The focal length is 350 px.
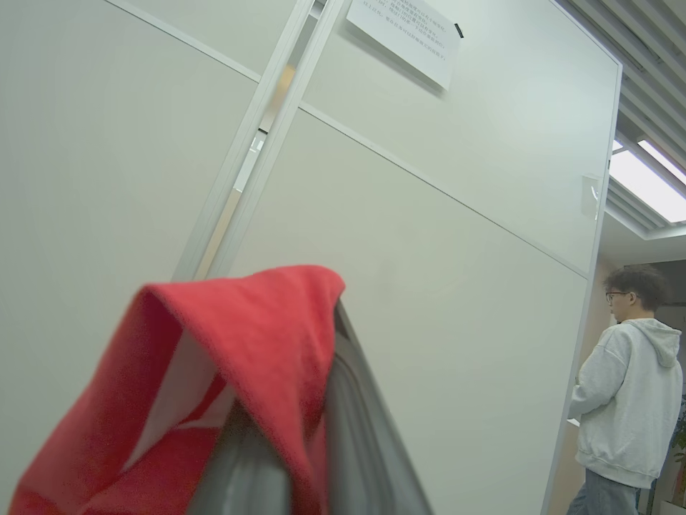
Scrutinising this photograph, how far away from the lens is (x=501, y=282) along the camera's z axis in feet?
3.06

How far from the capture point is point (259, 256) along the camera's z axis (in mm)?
661

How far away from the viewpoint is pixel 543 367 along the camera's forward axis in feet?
3.17

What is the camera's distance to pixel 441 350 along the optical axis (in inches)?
32.51

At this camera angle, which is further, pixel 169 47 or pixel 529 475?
pixel 529 475

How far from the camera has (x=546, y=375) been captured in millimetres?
969

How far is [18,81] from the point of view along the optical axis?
49.5 centimetres

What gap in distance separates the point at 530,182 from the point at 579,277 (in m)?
0.31

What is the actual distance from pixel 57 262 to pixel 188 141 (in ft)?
1.00

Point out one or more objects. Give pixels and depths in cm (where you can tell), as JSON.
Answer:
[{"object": "person", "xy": [627, 387]}, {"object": "pale wall panel", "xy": [19, 178], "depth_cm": 48.8}]

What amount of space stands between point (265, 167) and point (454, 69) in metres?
0.60

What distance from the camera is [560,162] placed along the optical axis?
1100 millimetres

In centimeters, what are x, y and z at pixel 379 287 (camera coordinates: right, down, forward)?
(7.6, 6.4, 77.1)

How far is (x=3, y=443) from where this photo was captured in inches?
17.74

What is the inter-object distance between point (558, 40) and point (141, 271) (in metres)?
1.40

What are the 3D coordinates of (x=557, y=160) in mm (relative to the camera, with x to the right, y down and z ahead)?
(620, -282, 1095)

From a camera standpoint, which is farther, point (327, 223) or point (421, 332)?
point (421, 332)

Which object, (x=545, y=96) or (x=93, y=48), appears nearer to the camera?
(x=93, y=48)
